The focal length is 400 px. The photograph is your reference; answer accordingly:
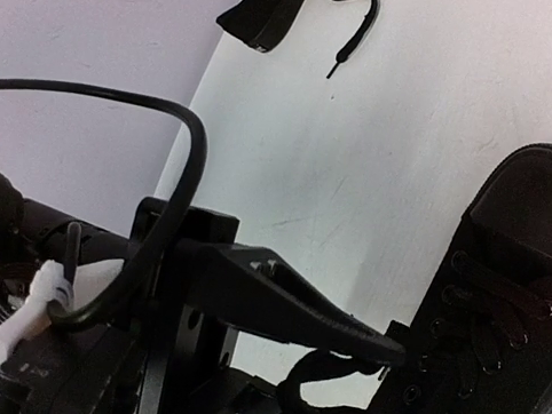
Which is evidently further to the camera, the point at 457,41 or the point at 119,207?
the point at 119,207

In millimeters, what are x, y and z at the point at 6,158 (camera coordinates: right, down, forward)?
(-420, -79, 515)

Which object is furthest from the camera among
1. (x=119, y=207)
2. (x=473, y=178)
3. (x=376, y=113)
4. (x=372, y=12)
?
(x=119, y=207)

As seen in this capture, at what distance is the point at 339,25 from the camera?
359 mm

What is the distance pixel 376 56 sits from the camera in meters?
0.308

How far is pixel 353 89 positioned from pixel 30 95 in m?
0.479

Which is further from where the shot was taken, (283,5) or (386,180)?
(283,5)

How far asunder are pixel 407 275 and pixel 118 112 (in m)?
0.518

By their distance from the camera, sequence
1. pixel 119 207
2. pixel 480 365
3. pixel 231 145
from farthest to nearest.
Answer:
pixel 119 207
pixel 231 145
pixel 480 365

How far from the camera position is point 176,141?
628 mm

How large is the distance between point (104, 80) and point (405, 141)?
1.591 feet

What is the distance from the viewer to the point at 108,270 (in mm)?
137

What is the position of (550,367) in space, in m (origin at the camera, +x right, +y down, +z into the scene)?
(0.114, 0.067, 0.127)

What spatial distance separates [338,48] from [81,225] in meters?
0.283

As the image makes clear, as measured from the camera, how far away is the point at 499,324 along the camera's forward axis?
0.141 meters

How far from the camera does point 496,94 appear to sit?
21.3 cm

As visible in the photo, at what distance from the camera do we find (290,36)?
42.6cm

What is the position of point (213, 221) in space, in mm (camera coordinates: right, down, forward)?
(-26, 6, 164)

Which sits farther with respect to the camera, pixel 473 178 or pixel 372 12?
pixel 372 12

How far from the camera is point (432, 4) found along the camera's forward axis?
0.891 ft

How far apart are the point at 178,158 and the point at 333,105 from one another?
0.334 metres

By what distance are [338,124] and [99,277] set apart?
0.243 m

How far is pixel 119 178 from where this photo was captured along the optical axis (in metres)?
0.621
